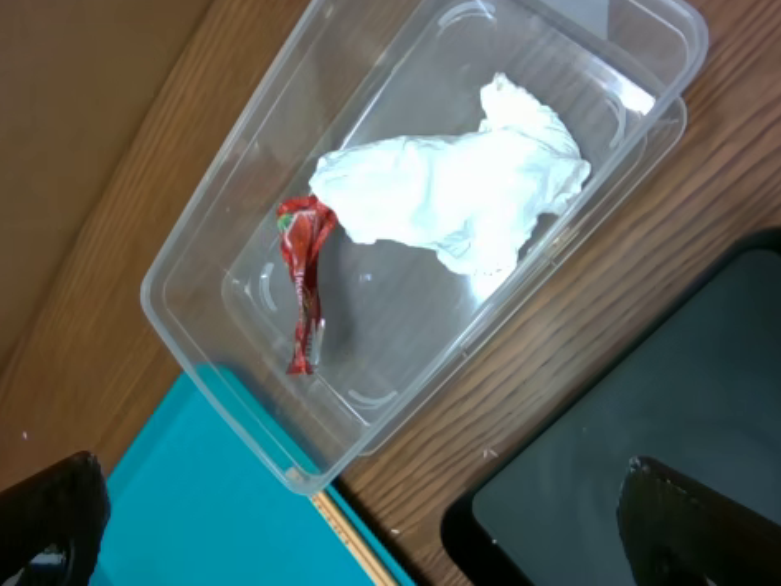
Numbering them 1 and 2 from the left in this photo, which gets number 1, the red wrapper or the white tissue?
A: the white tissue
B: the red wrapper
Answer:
B
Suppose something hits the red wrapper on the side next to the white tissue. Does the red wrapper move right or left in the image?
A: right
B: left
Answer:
B
